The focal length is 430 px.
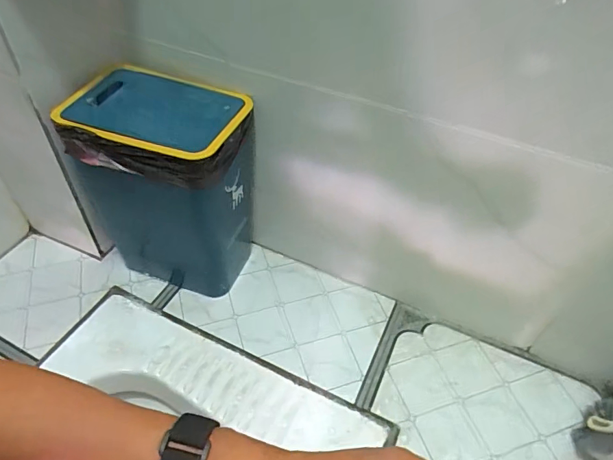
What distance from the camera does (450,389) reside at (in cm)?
70.6

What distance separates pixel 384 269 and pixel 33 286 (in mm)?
648

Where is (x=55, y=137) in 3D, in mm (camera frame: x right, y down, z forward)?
(-352, -130, 595)

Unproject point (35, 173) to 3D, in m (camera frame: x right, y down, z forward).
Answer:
(-0.460, -0.097, 0.720)

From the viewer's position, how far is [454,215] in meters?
0.650

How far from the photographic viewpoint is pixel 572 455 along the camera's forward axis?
25.12 inches

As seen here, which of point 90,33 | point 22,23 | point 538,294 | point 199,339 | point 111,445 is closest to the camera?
point 111,445

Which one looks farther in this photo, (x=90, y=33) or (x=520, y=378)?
(x=520, y=378)

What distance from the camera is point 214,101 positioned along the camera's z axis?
2.078 ft

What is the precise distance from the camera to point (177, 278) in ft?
2.577

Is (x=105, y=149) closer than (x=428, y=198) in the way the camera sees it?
Yes

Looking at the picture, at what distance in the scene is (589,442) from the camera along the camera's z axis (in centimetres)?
63.9

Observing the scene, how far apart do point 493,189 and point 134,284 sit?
2.095 ft

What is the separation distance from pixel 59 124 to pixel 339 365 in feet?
1.820

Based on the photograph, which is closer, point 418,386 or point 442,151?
point 442,151

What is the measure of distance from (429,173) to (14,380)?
1.781 ft

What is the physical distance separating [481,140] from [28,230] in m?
0.840

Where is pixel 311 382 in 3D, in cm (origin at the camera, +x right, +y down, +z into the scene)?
(0.8, 24.9, 69.7)

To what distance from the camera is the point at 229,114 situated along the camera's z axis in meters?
0.610

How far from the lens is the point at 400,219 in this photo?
69.8 centimetres

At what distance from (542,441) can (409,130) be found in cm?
50.6

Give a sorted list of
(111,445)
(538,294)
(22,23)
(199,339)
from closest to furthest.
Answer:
(111,445), (22,23), (538,294), (199,339)

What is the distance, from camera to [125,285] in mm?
795
